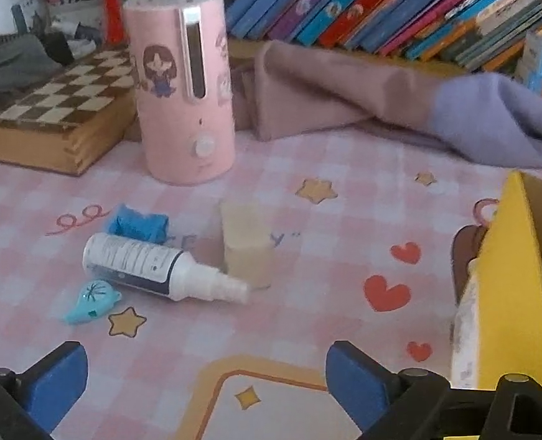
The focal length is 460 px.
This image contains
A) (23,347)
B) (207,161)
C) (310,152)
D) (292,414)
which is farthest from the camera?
(310,152)

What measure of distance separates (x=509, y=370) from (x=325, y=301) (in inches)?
6.32

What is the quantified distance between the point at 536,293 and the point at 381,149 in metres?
0.323

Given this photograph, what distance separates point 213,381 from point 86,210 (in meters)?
0.208

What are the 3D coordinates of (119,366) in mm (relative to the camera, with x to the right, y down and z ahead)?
(-91, 90, 265)

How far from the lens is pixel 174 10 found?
31.4 cm

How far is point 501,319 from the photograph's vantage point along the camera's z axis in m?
0.193

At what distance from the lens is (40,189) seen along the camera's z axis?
1.347ft

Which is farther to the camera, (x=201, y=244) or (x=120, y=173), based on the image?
(x=120, y=173)

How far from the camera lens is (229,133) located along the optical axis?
0.411 metres

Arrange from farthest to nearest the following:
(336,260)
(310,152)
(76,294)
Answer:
(310,152) > (336,260) > (76,294)

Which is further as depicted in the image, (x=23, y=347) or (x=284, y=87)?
(x=284, y=87)

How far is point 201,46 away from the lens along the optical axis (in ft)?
1.108

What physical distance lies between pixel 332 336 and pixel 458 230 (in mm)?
160

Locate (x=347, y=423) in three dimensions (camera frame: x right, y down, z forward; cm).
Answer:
(4.6, 11.3, 24.0)

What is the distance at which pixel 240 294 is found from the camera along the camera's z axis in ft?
0.964

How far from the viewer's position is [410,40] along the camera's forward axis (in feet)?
1.843

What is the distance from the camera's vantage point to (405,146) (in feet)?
1.561

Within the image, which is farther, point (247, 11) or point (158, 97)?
point (247, 11)

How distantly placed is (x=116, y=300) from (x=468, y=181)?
13.39 inches

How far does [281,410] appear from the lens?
0.247 m

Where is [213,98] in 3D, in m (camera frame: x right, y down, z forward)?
(-0.046, -0.100, 0.371)

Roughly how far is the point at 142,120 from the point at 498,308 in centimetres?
31.7
